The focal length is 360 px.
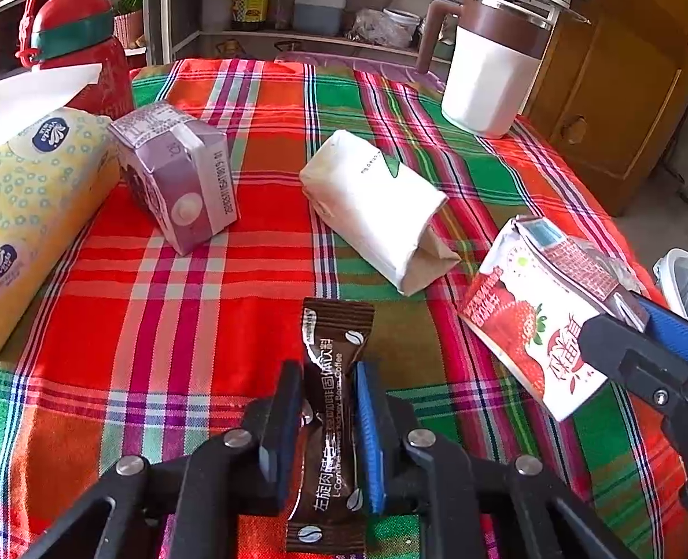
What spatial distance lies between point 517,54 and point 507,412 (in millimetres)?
281

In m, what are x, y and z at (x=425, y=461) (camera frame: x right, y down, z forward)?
(0.019, 0.042, 0.073)

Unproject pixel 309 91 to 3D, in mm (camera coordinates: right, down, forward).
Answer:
(-30, -174, 296)

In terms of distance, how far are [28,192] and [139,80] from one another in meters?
0.235

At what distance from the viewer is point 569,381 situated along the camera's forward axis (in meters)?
0.112

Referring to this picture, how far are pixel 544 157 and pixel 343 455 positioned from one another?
0.343 metres

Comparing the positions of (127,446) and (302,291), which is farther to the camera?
(302,291)

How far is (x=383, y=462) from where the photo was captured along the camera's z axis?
0.075 meters

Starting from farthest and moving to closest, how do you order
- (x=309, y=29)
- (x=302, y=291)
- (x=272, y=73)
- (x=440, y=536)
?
(x=309, y=29) > (x=272, y=73) > (x=302, y=291) > (x=440, y=536)

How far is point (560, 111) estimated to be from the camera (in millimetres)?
990

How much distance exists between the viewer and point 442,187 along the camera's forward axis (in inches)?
9.05

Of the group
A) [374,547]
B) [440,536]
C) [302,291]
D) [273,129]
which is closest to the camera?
[440,536]

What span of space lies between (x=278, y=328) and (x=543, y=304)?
10.6 centimetres

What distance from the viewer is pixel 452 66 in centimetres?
28.1

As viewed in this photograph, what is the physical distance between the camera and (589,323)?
9.9 cm

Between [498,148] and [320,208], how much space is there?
0.211 m

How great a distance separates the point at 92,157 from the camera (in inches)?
5.63

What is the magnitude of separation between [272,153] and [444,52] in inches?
42.26

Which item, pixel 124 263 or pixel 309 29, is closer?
pixel 124 263

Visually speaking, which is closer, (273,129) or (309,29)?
(273,129)

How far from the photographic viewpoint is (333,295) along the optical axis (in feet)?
0.519

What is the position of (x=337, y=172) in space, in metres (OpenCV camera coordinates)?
(-0.003, -0.052, 0.167)

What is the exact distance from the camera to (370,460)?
3.13 inches
